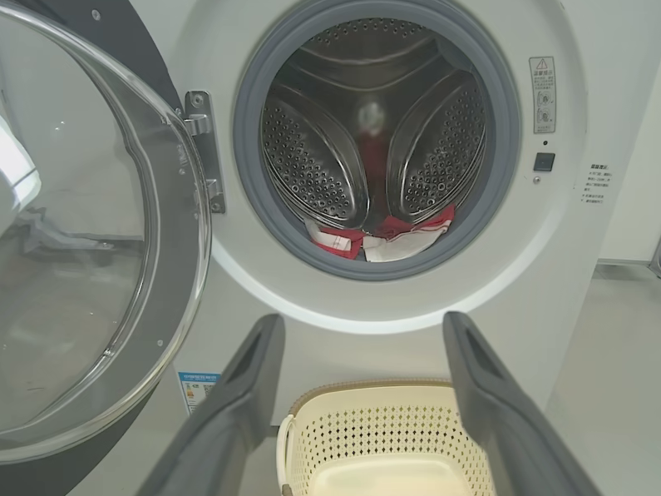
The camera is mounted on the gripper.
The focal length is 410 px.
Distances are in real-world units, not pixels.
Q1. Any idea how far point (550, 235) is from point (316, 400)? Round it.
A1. 13 inches

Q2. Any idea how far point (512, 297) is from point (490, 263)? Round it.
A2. 2 inches

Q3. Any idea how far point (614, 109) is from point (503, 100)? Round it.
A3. 4 inches

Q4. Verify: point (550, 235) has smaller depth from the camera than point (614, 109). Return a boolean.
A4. false

